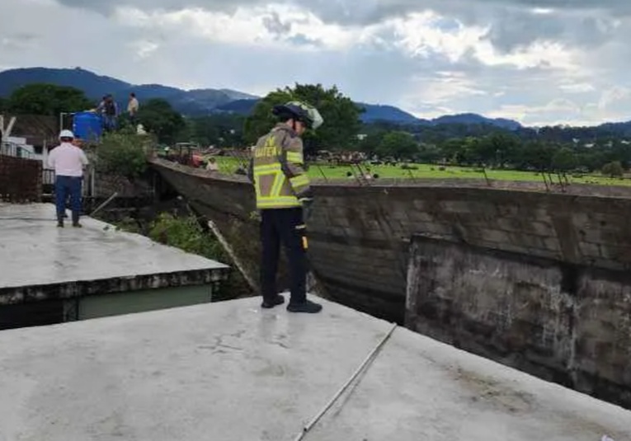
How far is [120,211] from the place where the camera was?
15.9 meters

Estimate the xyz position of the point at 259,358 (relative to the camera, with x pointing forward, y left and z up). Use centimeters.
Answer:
(358, 33, -82)

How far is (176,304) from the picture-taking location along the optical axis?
5.94 meters

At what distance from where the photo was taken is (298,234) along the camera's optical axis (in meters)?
4.54

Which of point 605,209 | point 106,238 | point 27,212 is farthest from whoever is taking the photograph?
point 27,212

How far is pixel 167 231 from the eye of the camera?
1041 centimetres

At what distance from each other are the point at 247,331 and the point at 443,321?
3980mm

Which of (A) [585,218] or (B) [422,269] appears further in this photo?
(B) [422,269]

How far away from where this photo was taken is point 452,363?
11.8ft

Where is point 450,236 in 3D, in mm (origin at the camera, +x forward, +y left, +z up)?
(7324, -1631, -199)

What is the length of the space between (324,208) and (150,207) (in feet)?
30.1

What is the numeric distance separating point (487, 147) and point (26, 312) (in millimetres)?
14072

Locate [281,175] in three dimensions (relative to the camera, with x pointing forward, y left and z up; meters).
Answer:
(4.40, 0.24, 0.32)

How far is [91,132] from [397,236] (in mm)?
13904

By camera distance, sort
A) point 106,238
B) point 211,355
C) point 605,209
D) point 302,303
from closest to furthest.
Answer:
1. point 211,355
2. point 302,303
3. point 605,209
4. point 106,238

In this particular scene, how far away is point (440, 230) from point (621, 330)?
232 cm

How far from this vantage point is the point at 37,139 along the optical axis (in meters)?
53.9

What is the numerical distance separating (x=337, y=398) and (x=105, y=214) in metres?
13.6

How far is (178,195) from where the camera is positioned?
1664cm

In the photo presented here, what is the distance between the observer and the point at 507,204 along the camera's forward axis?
6426 millimetres

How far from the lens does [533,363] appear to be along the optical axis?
6.49 m

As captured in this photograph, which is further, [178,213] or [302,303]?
[178,213]

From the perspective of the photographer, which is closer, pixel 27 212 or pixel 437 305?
pixel 437 305
